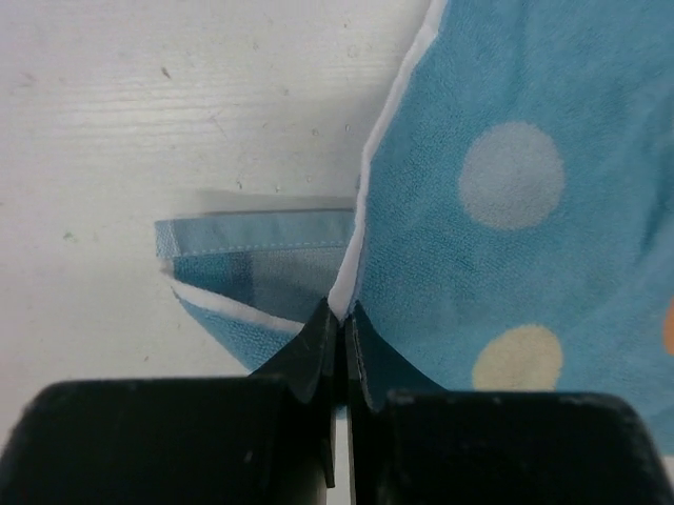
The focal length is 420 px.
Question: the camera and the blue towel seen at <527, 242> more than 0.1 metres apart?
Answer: Yes

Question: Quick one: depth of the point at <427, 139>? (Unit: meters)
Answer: 0.167

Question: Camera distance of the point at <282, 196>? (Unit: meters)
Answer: 0.183

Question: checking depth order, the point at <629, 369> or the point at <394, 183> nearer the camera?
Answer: point at <394, 183>

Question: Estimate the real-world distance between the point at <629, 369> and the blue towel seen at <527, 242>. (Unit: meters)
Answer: 0.085

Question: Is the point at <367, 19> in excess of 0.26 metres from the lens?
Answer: No

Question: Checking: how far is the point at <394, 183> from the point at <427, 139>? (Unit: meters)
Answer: 0.022

